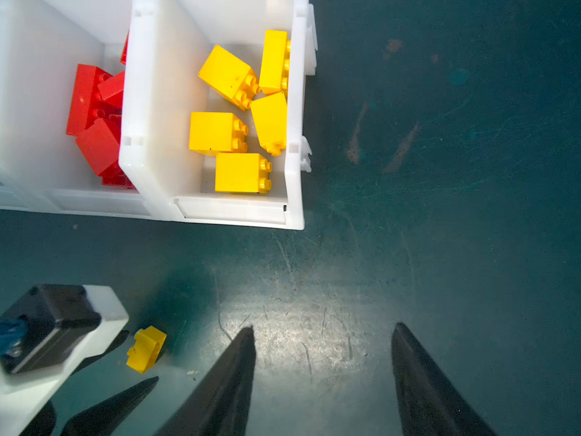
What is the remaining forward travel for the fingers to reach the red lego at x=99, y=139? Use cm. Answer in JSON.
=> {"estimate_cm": 16.0}
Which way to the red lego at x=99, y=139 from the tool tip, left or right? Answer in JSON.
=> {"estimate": "left"}
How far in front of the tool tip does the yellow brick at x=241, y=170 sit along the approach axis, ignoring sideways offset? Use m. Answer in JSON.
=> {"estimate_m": 0.144}
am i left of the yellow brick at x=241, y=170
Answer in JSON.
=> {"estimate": false}
